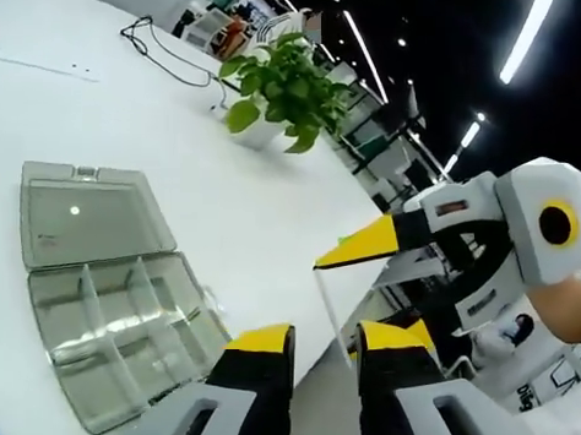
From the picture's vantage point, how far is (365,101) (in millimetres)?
4966

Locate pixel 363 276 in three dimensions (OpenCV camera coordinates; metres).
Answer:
(0.200, 0.165, 0.686)

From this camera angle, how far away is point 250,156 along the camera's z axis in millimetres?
641

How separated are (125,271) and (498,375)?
2083 millimetres

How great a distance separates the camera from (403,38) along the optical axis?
335.1 cm

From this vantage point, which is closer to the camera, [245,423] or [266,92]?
[245,423]

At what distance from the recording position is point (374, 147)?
6.548ft

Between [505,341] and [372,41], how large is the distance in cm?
527.3

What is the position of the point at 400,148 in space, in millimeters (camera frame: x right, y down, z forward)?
(2246, -1428, 4862)

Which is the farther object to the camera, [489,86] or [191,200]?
[489,86]

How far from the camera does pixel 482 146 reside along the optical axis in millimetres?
3608

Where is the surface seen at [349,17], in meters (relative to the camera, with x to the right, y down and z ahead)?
(1.028, -3.914, 3.842)

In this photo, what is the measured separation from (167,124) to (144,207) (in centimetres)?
25.3

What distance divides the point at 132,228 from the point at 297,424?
0.885ft

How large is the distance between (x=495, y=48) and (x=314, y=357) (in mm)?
3670

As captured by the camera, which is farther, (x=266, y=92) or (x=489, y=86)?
(x=489, y=86)

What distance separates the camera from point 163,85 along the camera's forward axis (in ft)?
1.667

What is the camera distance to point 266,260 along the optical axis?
0.419m

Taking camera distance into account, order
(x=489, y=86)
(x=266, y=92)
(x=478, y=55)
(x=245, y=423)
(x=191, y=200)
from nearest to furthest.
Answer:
(x=245, y=423)
(x=191, y=200)
(x=266, y=92)
(x=478, y=55)
(x=489, y=86)

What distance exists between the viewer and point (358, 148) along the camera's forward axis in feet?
6.589

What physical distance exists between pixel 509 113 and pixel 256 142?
3853 millimetres

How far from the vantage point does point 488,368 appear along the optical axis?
1.223 m

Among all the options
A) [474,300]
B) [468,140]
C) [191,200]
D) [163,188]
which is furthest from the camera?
[468,140]
